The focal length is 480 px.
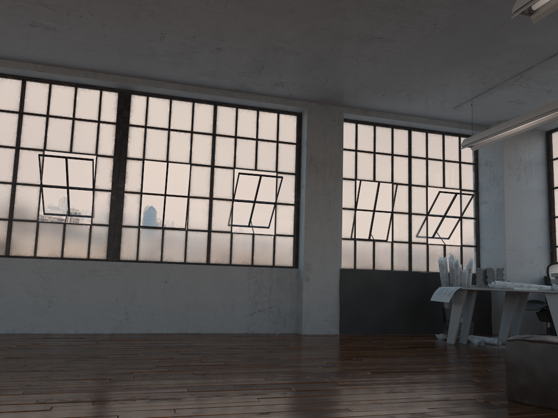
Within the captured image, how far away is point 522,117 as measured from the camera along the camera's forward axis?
5.60 meters

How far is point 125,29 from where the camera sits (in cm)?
503

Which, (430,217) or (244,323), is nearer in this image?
(244,323)

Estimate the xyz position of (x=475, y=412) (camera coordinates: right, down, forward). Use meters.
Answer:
(1.12, 1.09, 2.76)

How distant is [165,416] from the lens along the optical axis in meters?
2.49

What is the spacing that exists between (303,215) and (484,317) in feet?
10.6

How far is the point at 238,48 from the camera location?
5368mm

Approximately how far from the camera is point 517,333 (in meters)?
6.15

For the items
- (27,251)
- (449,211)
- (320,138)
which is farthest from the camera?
(449,211)

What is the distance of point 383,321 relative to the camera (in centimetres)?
683

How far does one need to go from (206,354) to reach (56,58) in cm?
393

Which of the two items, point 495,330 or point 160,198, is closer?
point 160,198

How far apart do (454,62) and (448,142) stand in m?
2.43

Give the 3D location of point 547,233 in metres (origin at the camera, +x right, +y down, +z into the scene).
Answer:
(4.13, 0.17, 7.42)

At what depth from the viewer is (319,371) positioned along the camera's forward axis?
387 centimetres

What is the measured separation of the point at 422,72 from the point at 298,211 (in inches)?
96.6

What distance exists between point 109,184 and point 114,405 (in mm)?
4084

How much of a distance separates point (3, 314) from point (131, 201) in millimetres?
1995

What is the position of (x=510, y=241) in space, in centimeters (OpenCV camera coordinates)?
(345, 29, 720)

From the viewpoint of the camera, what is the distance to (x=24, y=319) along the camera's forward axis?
18.8ft

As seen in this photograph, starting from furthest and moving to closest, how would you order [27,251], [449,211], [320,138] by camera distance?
[449,211]
[320,138]
[27,251]

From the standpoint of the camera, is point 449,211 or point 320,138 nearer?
point 320,138

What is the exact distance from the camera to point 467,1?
14.3 feet
